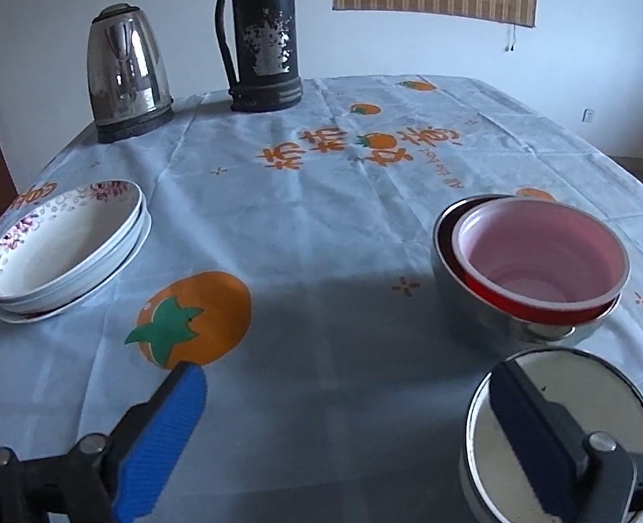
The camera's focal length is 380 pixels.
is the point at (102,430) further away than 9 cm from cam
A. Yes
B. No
A
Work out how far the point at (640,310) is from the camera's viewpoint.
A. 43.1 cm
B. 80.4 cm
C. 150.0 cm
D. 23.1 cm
D
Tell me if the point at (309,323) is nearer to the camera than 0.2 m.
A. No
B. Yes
A
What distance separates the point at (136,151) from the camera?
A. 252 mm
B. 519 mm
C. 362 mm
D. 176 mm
B
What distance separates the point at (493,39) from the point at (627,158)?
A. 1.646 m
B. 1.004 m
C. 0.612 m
A
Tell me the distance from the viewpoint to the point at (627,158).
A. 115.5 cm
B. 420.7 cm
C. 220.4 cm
C
